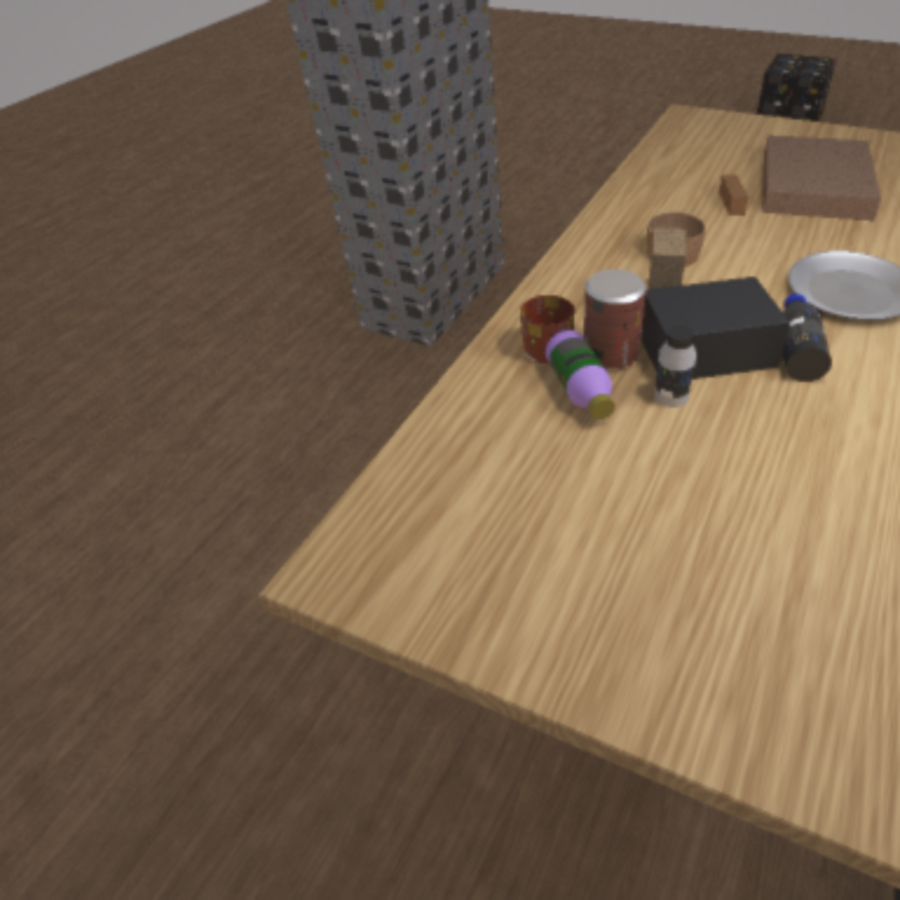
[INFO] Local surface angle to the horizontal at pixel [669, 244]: 2°
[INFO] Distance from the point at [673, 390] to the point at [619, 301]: 12.4 cm
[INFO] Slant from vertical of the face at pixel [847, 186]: 88°
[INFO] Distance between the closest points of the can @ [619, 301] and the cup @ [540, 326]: 1.3 cm
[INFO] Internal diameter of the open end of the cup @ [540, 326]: 6.8 cm
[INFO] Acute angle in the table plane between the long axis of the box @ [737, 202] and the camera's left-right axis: 87°
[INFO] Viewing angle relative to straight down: 46°
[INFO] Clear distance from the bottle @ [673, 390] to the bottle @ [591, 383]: 5.6 cm
